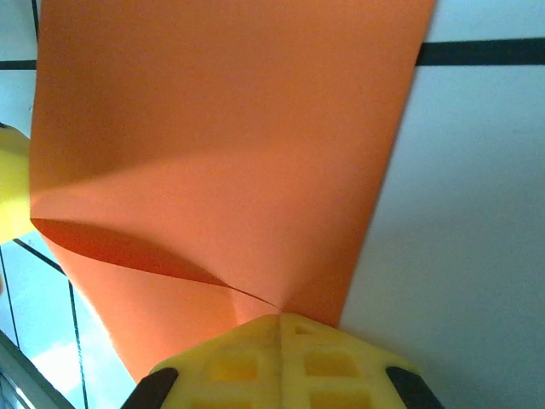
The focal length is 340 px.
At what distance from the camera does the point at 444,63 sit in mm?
59

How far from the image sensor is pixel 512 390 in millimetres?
64

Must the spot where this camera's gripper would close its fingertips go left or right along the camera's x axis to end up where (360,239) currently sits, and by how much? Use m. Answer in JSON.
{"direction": "right", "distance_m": 0.018}

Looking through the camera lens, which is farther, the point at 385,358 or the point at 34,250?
the point at 34,250

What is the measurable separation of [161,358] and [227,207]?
7.5 cm

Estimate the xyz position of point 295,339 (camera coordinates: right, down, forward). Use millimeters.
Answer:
(5, 29, 75)

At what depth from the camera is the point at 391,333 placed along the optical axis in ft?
0.250

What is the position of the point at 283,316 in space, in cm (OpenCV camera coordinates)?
(0.3, 2.8, 8.6)

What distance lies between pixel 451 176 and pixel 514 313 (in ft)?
0.091

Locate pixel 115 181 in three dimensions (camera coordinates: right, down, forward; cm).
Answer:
(-5.6, -0.9, 11.9)

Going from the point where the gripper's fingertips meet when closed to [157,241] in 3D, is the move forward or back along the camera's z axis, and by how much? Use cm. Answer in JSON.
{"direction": "forward", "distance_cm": 2.1}

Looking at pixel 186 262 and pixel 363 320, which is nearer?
pixel 363 320

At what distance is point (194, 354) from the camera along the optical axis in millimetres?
70

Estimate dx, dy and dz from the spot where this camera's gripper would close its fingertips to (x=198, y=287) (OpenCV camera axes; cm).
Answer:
(-2.6, -0.9, 1.6)

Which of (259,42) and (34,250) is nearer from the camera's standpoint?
(259,42)

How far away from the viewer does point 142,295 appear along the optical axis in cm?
12.7

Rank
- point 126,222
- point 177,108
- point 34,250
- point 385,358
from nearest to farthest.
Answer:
point 385,358, point 177,108, point 126,222, point 34,250

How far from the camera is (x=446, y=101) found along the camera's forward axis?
60 millimetres

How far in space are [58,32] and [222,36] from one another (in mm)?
80

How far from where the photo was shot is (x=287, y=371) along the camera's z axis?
0.205 feet

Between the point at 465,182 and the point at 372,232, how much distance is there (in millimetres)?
21

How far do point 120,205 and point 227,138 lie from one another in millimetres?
54

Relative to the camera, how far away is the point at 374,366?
6.3 centimetres

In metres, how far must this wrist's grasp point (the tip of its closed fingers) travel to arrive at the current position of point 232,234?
0.030

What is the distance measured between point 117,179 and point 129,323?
61mm

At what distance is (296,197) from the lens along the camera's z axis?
8.3cm

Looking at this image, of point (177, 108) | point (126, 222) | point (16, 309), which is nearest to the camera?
point (177, 108)
